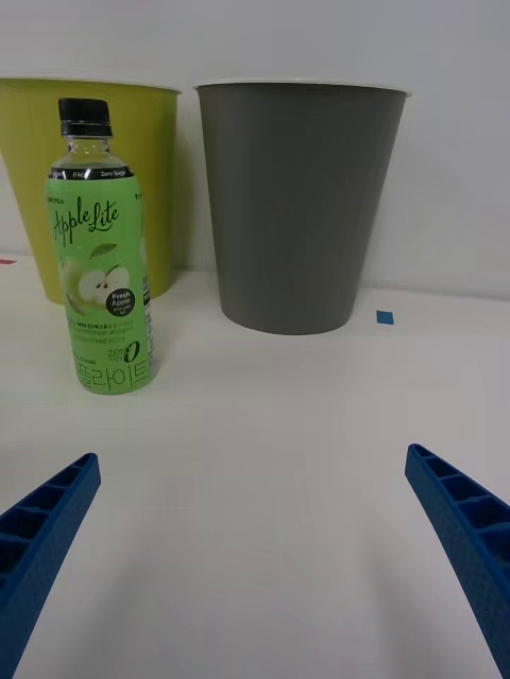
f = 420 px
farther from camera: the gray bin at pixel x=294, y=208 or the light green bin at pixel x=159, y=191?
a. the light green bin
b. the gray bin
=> a
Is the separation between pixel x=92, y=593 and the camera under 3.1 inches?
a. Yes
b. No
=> b
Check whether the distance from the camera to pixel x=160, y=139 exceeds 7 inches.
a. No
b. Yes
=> b
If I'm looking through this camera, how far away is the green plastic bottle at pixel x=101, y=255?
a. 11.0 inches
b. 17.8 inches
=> a
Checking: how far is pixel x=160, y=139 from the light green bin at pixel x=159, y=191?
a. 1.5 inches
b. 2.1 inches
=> b
